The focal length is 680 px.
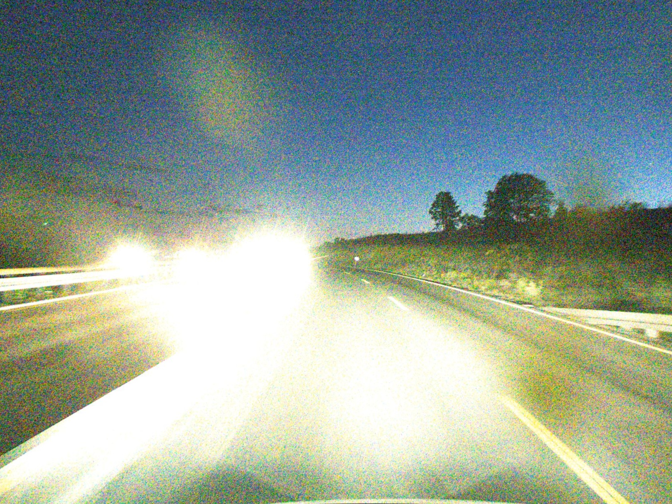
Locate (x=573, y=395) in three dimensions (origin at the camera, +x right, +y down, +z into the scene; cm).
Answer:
(273, 157, 768)

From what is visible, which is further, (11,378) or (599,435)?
(11,378)

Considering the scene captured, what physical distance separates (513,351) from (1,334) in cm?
925

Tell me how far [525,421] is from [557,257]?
3986cm

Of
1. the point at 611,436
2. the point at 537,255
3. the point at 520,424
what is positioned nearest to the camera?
the point at 611,436

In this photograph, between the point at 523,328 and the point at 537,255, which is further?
the point at 537,255

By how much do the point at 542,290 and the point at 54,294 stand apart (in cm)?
1745

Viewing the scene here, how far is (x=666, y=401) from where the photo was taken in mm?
7316

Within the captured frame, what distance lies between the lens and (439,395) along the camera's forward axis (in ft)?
24.8

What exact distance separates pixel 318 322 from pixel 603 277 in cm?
2193

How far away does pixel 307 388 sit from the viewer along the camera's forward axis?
7.94 m

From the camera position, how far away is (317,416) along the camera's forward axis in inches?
258

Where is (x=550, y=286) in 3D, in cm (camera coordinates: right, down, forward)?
(998, 154, 3111)

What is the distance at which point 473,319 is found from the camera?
1699 centimetres

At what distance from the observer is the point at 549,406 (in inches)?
275

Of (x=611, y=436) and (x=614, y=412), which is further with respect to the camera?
(x=614, y=412)

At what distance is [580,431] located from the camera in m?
5.97

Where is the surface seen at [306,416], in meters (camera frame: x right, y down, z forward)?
(-0.28, 1.53, 6.62)

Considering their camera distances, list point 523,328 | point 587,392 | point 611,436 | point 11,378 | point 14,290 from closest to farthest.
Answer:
point 611,436
point 587,392
point 11,378
point 523,328
point 14,290

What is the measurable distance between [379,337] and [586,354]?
12.6ft

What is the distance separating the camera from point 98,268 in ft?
82.1

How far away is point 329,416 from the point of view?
6.55 m

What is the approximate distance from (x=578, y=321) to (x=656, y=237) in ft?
68.2
